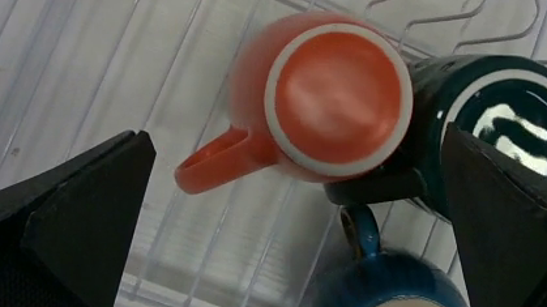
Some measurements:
If the wrist camera were rolled a full turn about its viewing axis before the shot, which side of the orange cup @ (320, 88) would the dark green cup @ (512, 102) appear on, right or left?

right

Is it untrue that the dark green cup @ (512, 102) is not left of the orange cup @ (320, 88)?

no

